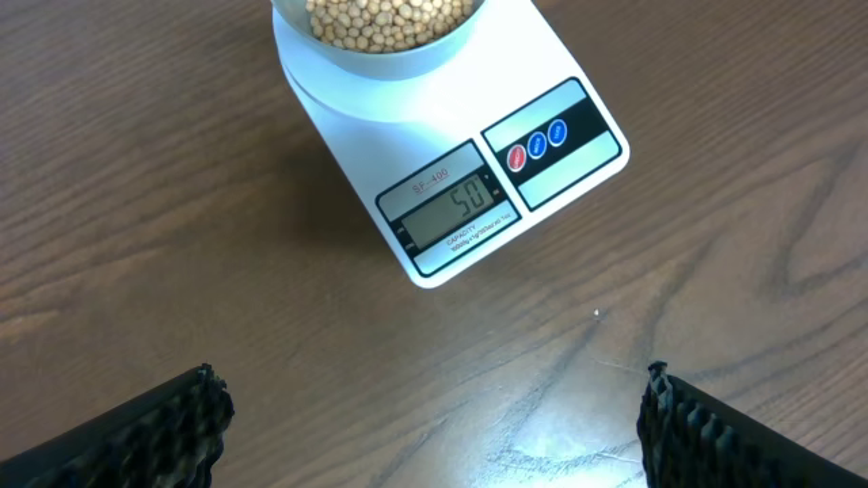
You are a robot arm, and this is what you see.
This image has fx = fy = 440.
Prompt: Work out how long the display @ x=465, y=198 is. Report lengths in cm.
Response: It comes to about 5.2 cm.

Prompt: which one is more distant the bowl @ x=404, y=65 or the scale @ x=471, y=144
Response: The scale is farther.

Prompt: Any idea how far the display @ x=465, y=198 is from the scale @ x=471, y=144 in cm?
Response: Around 3.2 cm, point to point.

